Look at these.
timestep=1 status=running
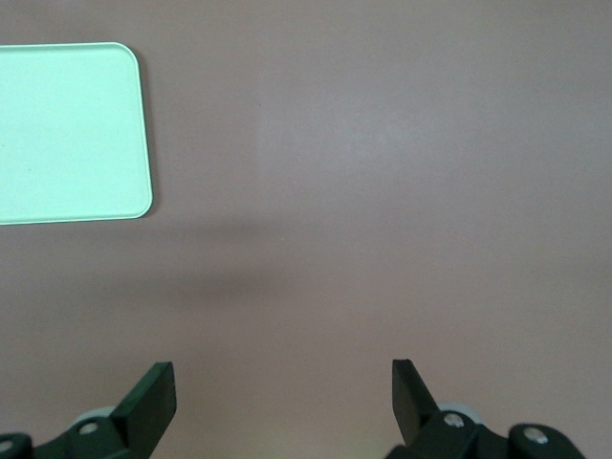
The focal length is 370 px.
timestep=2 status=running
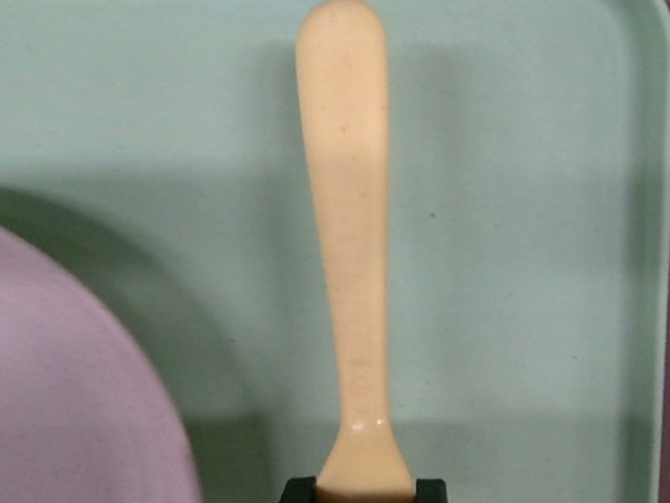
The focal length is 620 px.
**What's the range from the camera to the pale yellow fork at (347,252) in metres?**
From where the picture was taken, the pale yellow fork at (347,252) is about 0.144 meters away.

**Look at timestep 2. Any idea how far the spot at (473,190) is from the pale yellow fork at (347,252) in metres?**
The spot at (473,190) and the pale yellow fork at (347,252) are 0.064 meters apart.

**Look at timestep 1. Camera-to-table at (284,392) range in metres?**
The depth of the table at (284,392) is 0.656 meters.

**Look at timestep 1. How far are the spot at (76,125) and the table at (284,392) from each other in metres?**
The vector from the spot at (76,125) to the table at (284,392) has a length of 0.560 meters.

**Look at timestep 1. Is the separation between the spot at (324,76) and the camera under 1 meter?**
yes

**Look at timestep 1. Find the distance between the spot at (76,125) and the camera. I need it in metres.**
The z-distance from the camera to the spot at (76,125) is 0.572 meters.

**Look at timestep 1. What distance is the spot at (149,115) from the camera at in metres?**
The range from the camera to the spot at (149,115) is 0.577 meters.

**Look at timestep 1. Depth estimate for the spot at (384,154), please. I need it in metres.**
The depth of the spot at (384,154) is 0.595 meters.

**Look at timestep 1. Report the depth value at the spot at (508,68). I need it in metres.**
The spot at (508,68) sits 0.579 meters from the camera.

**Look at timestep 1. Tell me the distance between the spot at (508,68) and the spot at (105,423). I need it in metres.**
Measured in 3D, the distance from the spot at (508,68) to the spot at (105,423) is 0.679 meters.

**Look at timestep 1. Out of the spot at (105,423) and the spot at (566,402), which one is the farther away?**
Between the spot at (105,423) and the spot at (566,402), the object deeper in the scene is the spot at (566,402).

